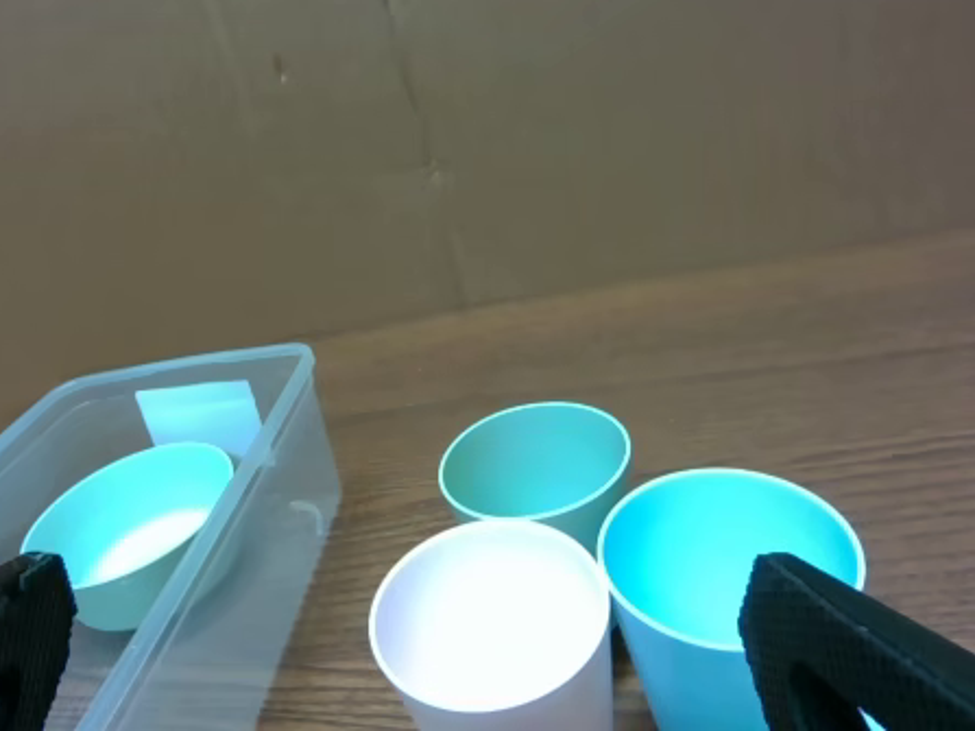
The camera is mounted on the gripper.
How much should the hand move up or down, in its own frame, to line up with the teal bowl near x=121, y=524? The TCP, moving up or down in gripper coordinates to center on the teal bowl near x=121, y=524, needs to go 8.4 inches down.
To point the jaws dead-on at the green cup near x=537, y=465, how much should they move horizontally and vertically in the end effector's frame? Go 2.5 inches to the right and 4.7 inches down.
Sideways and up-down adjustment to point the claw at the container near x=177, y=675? 3.1 inches to the left and 5.6 inches down.
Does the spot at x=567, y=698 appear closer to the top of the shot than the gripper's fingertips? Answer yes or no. No.
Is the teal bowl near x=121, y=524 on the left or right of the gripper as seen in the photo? Left for the teal bowl near x=121, y=524.
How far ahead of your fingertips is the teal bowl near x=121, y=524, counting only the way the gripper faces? 10.7 inches in the pointing direction.
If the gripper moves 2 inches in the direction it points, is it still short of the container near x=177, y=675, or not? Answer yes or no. yes
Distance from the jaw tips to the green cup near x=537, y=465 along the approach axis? 7.9 inches.
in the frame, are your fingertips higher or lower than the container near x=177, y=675 In the frame, the fingertips appear higher than the container near x=177, y=675.
